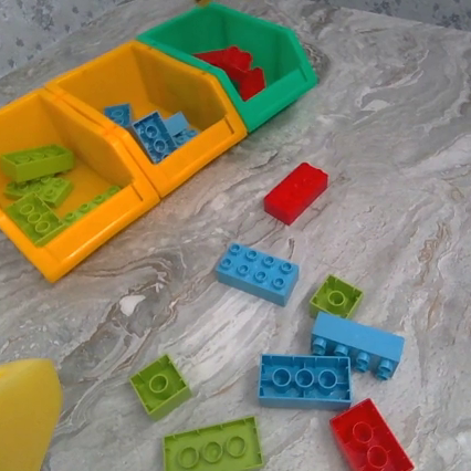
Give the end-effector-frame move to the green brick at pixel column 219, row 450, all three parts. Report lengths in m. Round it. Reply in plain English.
0.03 m to the left, 0.19 m down and 0.13 m forward to get there.
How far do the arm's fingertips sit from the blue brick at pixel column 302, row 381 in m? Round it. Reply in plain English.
Close to 0.23 m.
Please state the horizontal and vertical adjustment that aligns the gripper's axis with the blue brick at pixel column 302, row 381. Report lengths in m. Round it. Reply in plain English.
To center the blue brick at pixel column 302, row 381 on the tool axis, the gripper moves 0.02 m to the right and 0.16 m down.
